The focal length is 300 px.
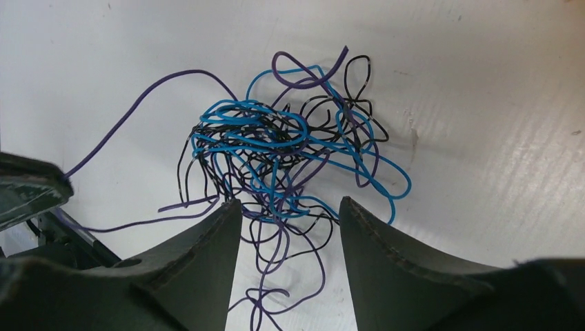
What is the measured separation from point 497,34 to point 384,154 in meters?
0.083

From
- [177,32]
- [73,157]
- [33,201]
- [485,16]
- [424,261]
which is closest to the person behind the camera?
[424,261]

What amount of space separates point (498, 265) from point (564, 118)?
8.1 centimetres

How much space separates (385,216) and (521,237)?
7.0cm

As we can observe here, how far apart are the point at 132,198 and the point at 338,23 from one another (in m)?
0.273

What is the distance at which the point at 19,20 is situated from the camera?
395 millimetres

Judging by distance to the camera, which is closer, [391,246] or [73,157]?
[391,246]

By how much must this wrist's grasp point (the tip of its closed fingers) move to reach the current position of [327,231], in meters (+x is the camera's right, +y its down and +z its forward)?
(0.028, 0.029, 0.059)

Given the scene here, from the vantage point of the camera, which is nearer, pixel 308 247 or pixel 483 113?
pixel 483 113

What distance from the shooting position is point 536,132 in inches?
5.64

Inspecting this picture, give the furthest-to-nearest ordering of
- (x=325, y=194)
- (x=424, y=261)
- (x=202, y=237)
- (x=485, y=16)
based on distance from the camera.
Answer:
(x=325, y=194)
(x=485, y=16)
(x=202, y=237)
(x=424, y=261)

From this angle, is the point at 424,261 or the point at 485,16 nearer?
the point at 424,261

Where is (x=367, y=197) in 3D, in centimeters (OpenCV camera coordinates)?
(5.1, 2.1, 19.1)

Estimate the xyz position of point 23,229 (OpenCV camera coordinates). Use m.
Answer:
(-0.405, 0.099, 0.453)

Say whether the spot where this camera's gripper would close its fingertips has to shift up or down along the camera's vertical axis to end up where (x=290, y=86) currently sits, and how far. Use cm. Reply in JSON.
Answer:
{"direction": "up", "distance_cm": 7.3}

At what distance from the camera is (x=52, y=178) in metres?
0.121

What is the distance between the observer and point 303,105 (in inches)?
8.06

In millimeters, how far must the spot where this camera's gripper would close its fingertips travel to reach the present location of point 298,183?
66

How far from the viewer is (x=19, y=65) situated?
16.47 inches

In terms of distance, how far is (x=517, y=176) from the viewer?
149 mm

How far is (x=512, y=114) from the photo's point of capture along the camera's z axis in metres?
0.147

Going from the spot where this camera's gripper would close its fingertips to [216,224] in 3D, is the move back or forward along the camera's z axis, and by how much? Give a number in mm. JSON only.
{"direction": "back", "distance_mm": 44}

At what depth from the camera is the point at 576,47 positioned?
0.435 feet

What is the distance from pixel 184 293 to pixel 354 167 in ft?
0.464

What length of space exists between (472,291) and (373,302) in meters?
0.052

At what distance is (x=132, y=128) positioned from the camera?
30.5 cm

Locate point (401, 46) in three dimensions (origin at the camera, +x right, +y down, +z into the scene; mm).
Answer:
(65, -68, 169)
